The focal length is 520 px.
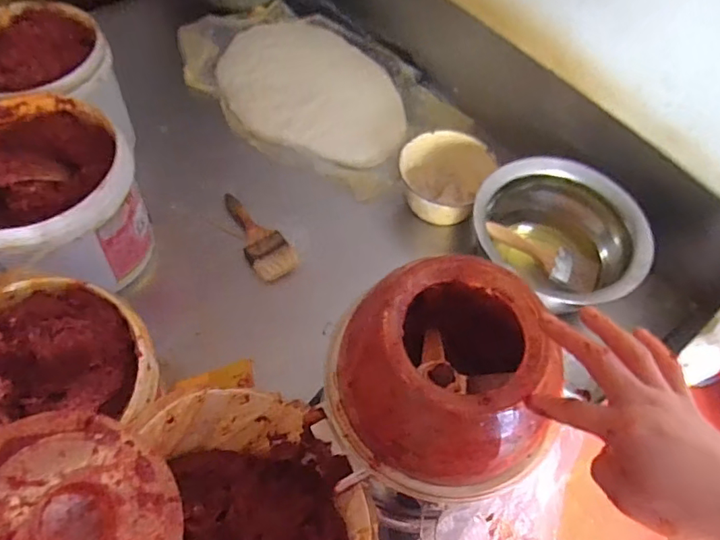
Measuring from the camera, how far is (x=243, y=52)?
1167mm

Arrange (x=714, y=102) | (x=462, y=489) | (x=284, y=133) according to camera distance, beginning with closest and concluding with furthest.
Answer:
(x=462, y=489), (x=714, y=102), (x=284, y=133)

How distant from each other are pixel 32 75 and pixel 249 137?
367 millimetres

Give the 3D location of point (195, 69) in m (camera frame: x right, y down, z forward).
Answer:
(-0.363, -0.443, 1.143)

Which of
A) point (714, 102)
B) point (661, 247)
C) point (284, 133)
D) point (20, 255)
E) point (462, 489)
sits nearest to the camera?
point (462, 489)

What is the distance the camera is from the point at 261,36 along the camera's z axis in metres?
1.188

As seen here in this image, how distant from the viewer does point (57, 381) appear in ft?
1.732

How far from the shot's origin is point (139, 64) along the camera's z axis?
1712 millimetres

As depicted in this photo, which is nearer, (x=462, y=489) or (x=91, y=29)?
(x=462, y=489)

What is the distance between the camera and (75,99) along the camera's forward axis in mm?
763

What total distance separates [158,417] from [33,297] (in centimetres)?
24.6

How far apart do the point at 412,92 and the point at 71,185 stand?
2.321ft

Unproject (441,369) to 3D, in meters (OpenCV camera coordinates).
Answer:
(0.077, 0.095, 0.493)

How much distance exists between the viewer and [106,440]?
275mm

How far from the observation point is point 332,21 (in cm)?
122.2

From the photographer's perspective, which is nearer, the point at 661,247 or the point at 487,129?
the point at 661,247

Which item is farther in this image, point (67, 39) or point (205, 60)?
point (205, 60)

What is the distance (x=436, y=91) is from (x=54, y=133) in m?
0.732

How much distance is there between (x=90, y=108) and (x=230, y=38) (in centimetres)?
54.0

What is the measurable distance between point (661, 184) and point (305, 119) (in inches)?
25.54

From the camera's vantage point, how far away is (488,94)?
3.354ft

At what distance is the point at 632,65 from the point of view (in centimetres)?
78.7

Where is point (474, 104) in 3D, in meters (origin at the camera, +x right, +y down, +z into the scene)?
(0.234, -0.336, 1.054)
